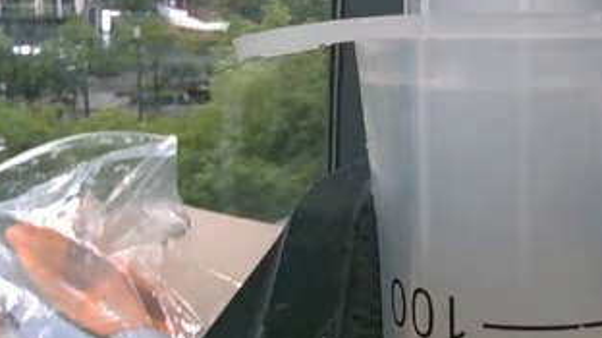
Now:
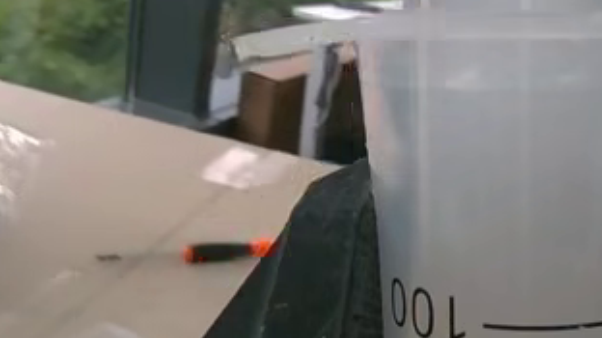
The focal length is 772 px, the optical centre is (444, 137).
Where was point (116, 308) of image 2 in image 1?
out of view
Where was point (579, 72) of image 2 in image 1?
moved
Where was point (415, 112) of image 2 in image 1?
moved
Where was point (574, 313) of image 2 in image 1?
moved
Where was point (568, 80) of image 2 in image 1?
moved
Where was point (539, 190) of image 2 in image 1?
moved
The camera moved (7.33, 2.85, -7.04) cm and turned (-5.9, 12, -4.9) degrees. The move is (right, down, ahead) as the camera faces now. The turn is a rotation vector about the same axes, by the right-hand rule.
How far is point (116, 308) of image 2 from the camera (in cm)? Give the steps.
Same point in image 1: out of view, so can't triangulate
Depth by eye ≈ 43.1 cm
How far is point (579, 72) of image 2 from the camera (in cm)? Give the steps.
Same point in image 1: it moved, so can't triangulate
Depth by eye ≈ 7.1 cm
